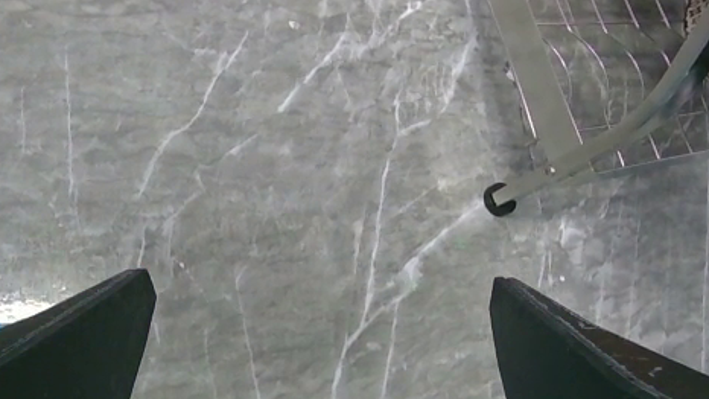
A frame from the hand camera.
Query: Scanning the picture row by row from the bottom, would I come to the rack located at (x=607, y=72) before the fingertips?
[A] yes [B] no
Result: B
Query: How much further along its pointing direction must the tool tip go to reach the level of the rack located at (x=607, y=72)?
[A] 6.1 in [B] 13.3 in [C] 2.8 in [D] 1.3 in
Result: B
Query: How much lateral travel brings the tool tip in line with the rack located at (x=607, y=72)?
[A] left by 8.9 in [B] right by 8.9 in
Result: B
